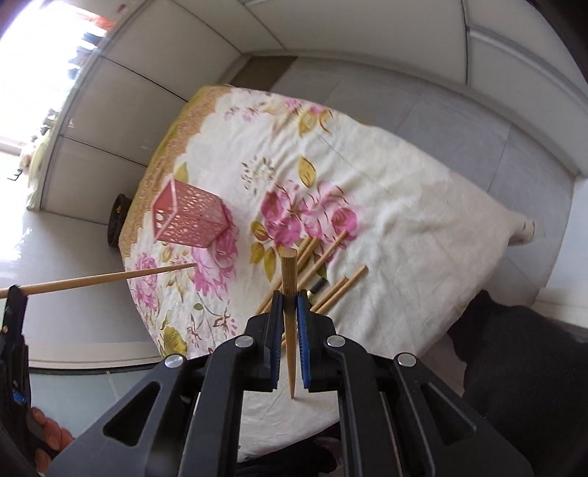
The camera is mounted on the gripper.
Query: How far off is the pink holder near <188, 218> from whoever took this picture?
Result: 29.2 cm
Query: Find the distance between pixel <393, 258> and the camera.
Result: 21.5 cm
Query: Which one is closer up, pixel <451, 227> or pixel <257, 62>?
Result: pixel <451, 227>
Query: dist the pink holder near <188, 218> to pixel <324, 286>?
Result: 20.2 cm
Query: nearer the camera? pixel <370, 158> or pixel <210, 237>
Result: pixel <370, 158>
Query: What's the 3D distance pixel <185, 110> to pixel <210, 237>?
Result: 45.4 cm
Query: What's the distance to pixel <324, 286> from the camera position?
Result: 25.1 cm
Query: How far would I have to move to get from pixel <370, 158> to pixel <257, 62> in a straight line?
Result: 116.3 cm
